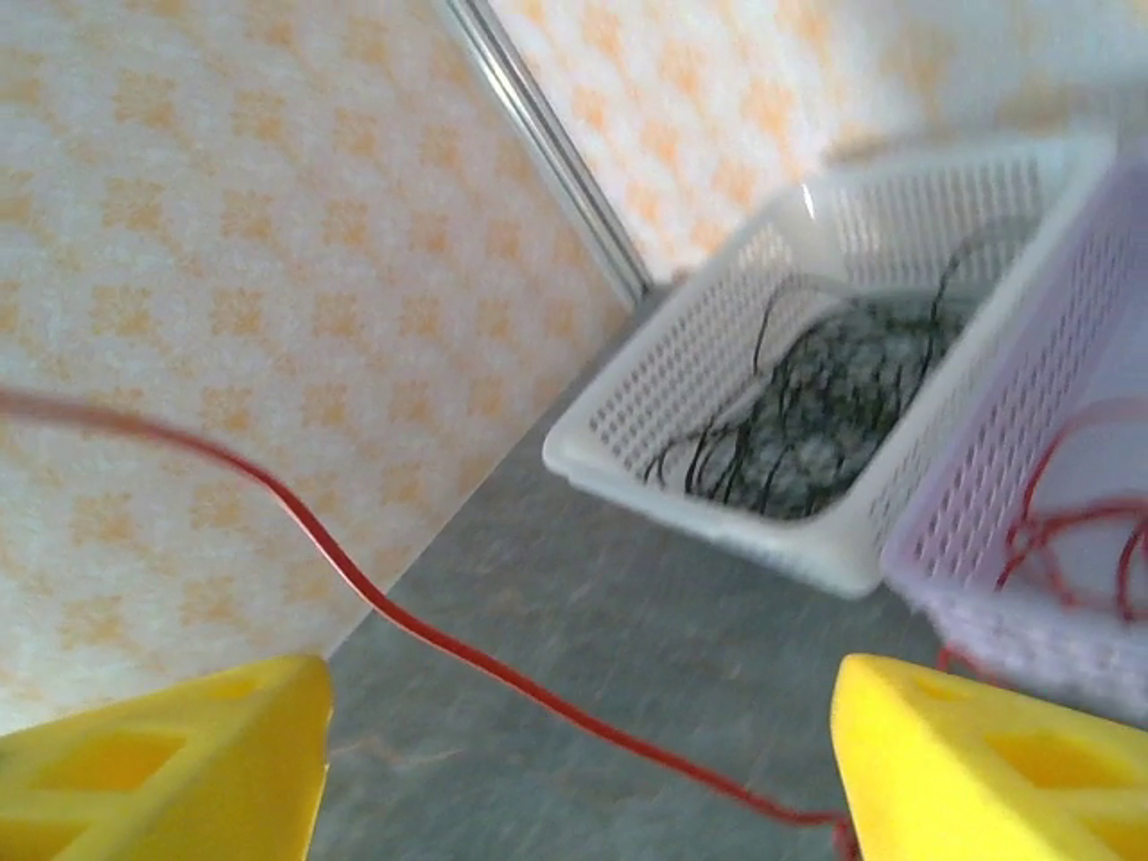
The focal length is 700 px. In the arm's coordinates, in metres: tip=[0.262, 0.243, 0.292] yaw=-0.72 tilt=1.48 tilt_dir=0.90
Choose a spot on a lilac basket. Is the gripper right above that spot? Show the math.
Lilac basket: at (1078, 354)
Where the gripper would land: below the picture
Offset right in the picture ≈ 0.198 m
Offset up in the picture ≈ 0.305 m
Picture right, in the arm's axes = (cos(yaw), sin(yaw)) = (cos(-0.72), sin(-0.72)) = (0.752, -0.659)
Picture up, in the arm's axes = (-sin(yaw), cos(yaw)) = (0.659, 0.752)
Move = offset right × picture right + offset up × picture up = 0.198 × (0.752, -0.659) + 0.305 × (0.659, 0.752) = (0.350, 0.099) m
Target = tip + move = (0.262, 0.243) + (0.350, 0.099) = (0.612, 0.342) m
Length of the move = √(0.350² + 0.099²) = 0.364 m
Lined up (within 0.02 m)? 0.364 ≥ 0.02, so no
